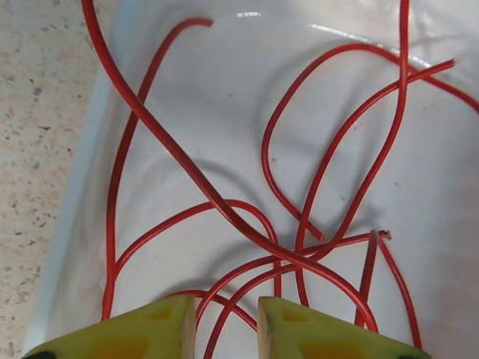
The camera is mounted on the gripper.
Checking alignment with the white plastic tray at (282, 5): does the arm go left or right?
right
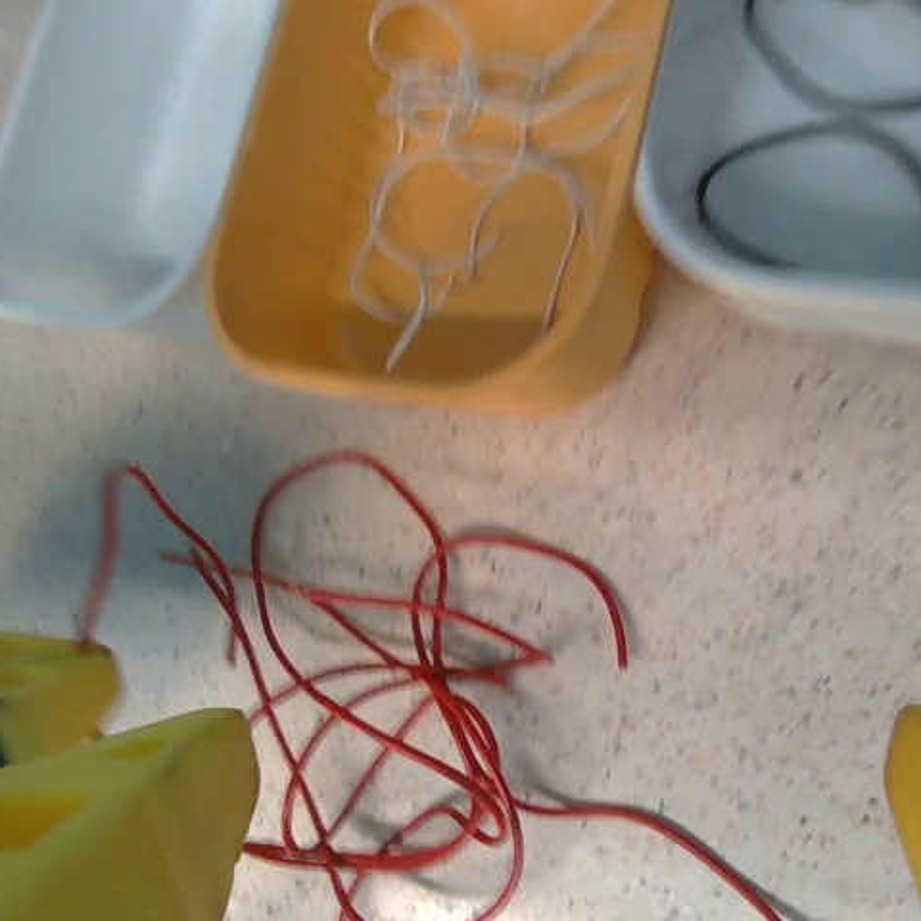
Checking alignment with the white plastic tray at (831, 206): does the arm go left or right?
right
